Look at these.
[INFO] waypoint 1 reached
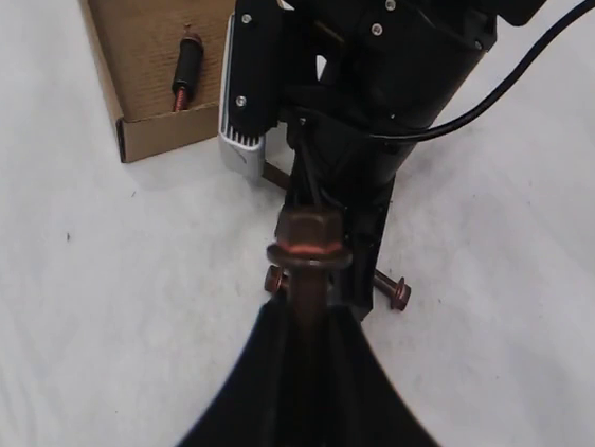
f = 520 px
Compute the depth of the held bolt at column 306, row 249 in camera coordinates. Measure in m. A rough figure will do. I'd say 0.10 m.
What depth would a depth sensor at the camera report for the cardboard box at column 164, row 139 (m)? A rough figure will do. I'd say 0.33 m.
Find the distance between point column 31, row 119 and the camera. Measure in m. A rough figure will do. Roughly 0.35 m from the viewpoint.
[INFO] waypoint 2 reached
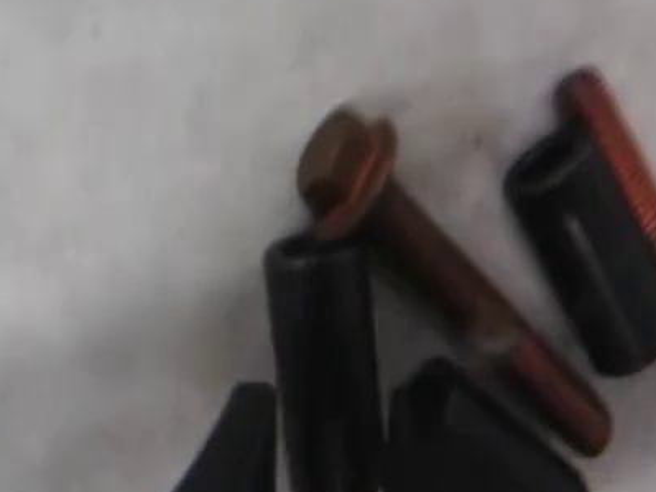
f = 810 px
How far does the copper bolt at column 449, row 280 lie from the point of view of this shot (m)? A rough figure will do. Maybe 0.12 m.
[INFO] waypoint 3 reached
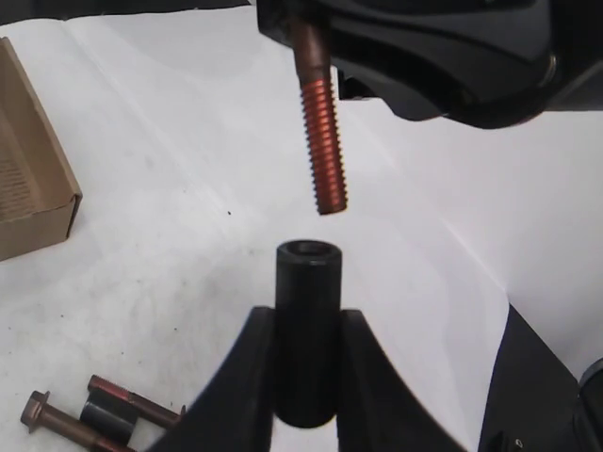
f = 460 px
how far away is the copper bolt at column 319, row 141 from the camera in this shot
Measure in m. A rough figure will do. 0.10 m.
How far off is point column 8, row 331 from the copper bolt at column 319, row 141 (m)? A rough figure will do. ~0.24 m
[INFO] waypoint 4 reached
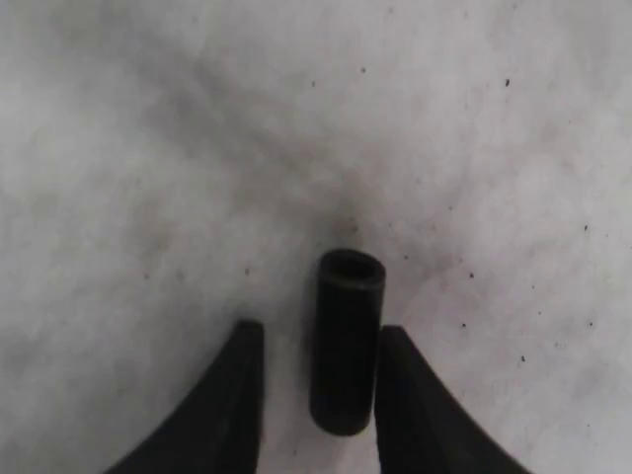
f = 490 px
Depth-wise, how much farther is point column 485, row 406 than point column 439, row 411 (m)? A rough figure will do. The gap is 0.08 m.
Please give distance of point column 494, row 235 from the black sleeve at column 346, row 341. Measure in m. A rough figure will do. The distance is about 0.06 m.
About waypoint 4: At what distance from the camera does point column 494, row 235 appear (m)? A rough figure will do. 0.15 m, roughly.
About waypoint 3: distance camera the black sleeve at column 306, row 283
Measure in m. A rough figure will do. 0.10 m or so.
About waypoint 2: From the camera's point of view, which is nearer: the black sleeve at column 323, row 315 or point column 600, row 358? Looks like the black sleeve at column 323, row 315.
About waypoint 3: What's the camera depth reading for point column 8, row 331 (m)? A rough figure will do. About 0.25 m.
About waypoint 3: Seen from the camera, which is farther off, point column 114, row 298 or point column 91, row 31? Point column 91, row 31 is farther.
